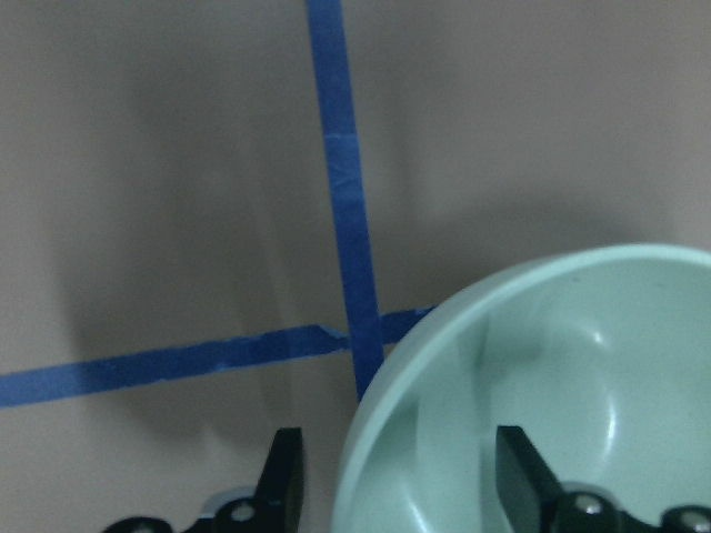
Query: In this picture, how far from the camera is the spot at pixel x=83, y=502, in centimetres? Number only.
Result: 15.2
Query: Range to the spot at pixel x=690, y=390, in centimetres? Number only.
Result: 15.3
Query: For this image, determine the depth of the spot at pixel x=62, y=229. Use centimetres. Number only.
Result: 14.2
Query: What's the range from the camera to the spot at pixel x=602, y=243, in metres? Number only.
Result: 0.172
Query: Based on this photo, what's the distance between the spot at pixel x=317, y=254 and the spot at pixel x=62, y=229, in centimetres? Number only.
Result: 7.1
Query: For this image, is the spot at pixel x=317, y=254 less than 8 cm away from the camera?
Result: nope
